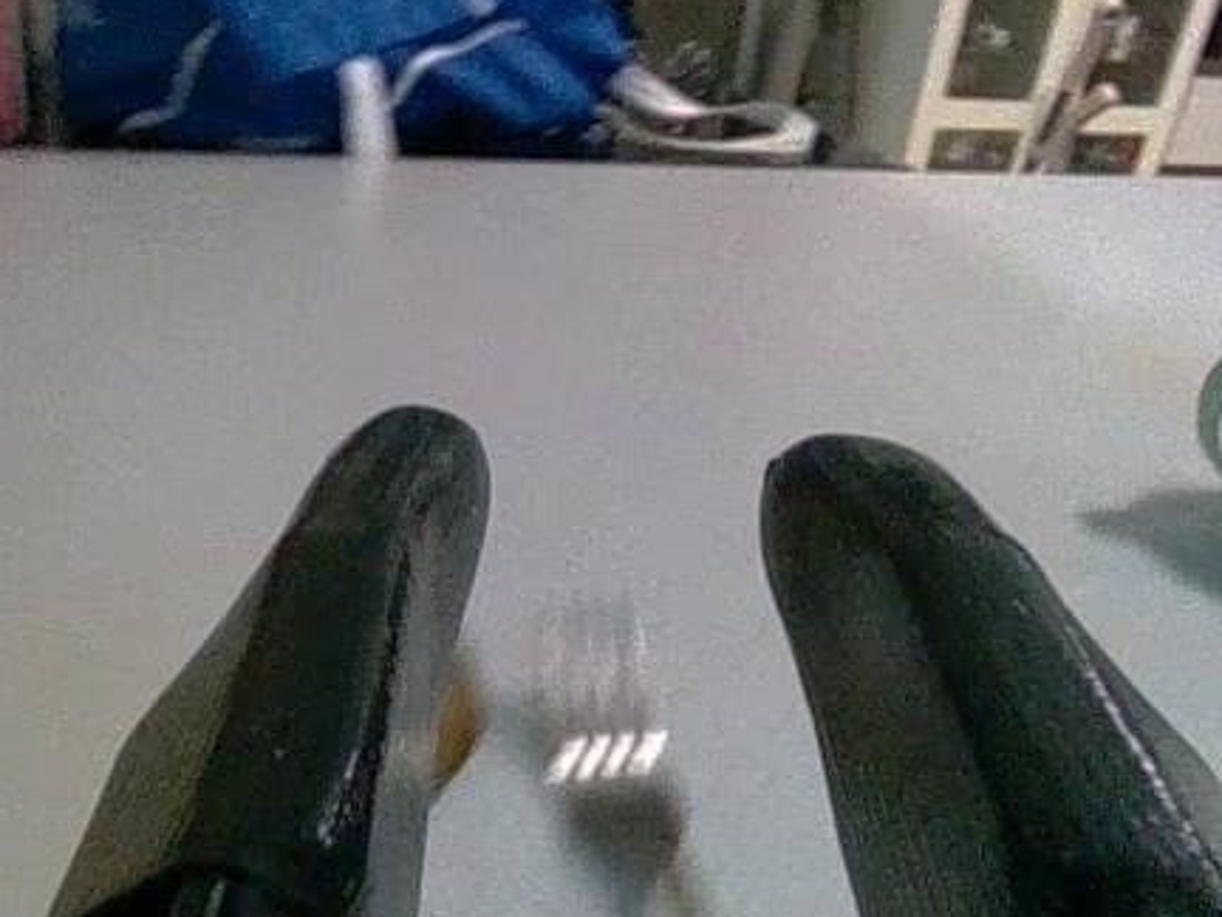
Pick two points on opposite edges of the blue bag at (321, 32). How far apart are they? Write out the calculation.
Real span ≈ 38.2 cm
Opposite edges: (58, 12), (628, 57)
Span in the image = √((628 − 58)² + (57 − 12)²) = 572 px
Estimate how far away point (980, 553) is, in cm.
7.7
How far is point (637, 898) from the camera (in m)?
0.223
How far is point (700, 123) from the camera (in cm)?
83.3
